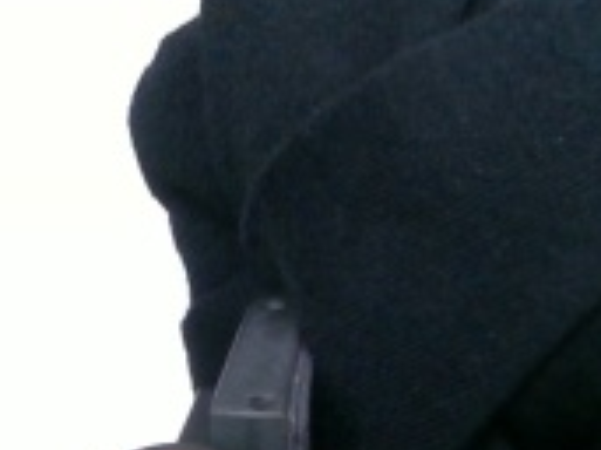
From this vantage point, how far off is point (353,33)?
about 0.091 meters
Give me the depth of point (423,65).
about 0.079 meters
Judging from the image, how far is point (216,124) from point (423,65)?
about 0.030 meters
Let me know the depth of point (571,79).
about 0.075 meters
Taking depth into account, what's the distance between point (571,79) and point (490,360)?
about 0.029 meters
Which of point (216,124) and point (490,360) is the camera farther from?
point (216,124)
